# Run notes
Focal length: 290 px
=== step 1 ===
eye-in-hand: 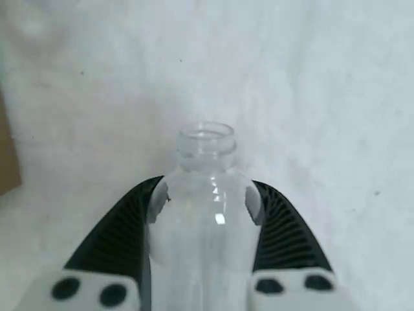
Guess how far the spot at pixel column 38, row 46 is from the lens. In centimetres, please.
13.4 centimeters.
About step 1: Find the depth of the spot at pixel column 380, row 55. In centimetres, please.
14.0 centimeters.
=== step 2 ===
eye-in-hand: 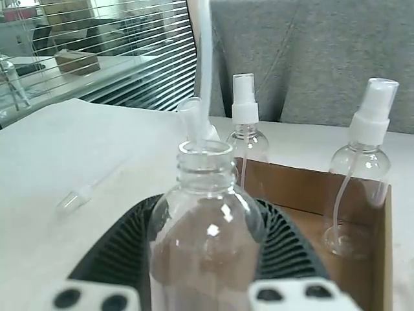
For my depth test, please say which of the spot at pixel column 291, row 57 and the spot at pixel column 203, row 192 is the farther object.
The spot at pixel column 291, row 57.
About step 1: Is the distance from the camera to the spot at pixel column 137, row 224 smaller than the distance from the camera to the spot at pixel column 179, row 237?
Yes.
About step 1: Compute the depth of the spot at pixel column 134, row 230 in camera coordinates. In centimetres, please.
10.2 centimeters.
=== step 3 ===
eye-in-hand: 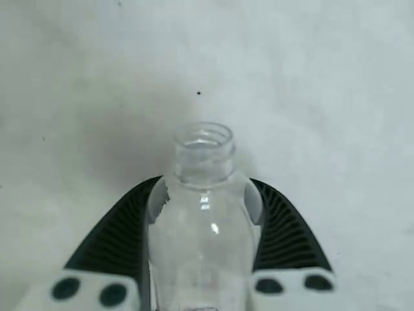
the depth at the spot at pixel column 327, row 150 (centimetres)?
11.9 centimeters.
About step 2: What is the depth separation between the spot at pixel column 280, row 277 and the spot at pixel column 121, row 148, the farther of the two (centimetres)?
42.8 centimeters.
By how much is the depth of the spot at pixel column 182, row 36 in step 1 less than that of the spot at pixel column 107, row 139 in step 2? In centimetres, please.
41.0 centimeters.
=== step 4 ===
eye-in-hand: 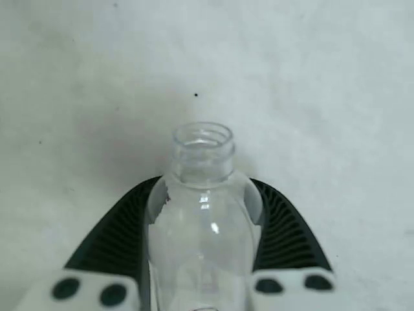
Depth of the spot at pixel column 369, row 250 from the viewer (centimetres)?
13.9 centimeters.
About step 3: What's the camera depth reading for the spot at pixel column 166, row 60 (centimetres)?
10.6 centimeters.
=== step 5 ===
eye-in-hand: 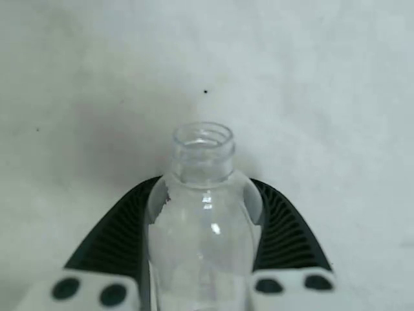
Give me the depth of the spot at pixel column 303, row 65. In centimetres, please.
10.2 centimeters.
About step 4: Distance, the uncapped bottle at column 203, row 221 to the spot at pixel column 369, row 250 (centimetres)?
8.1 centimeters.
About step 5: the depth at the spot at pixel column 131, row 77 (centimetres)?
10.6 centimeters.
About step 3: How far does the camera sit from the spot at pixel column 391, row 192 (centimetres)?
12.7 centimeters.
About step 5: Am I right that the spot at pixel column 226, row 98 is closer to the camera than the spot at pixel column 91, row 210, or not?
Yes.
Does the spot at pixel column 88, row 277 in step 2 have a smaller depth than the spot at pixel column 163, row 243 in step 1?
Yes.
